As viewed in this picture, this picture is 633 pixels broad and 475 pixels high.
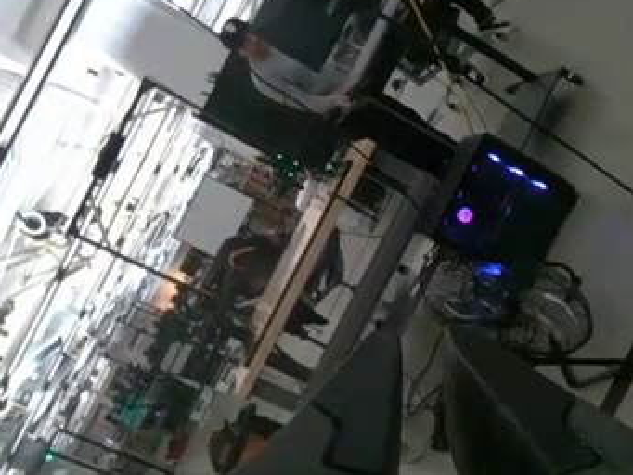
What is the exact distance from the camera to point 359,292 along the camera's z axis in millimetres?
2765

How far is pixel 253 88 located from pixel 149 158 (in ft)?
2.58

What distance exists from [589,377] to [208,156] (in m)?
2.19

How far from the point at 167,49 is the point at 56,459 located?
2555 mm

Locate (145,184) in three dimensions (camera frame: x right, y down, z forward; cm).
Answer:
(-91.4, -28.6, 331.3)

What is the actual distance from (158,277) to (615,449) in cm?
350.1

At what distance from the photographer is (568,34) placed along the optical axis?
3.31 metres

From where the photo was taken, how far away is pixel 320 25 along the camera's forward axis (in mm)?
2749

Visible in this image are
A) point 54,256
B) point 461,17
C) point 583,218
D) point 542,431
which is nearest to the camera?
point 542,431

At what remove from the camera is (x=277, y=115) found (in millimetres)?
2874

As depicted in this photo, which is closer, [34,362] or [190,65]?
[190,65]

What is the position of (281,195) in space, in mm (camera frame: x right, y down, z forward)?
(-177, -217, 3149)

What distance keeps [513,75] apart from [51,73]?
8.128 ft

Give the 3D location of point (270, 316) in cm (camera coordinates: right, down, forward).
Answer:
(-20.1, 34.9, 268.8)

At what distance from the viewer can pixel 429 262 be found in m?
2.65

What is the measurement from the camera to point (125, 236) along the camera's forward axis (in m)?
3.36

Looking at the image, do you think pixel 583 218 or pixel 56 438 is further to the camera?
pixel 56 438

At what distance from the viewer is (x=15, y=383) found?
3.72 metres

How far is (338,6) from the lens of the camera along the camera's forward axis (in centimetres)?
273.1

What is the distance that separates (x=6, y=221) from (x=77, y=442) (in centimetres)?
139.8

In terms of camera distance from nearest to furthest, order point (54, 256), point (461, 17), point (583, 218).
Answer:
point (583, 218) < point (461, 17) < point (54, 256)

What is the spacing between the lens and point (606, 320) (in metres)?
1.93
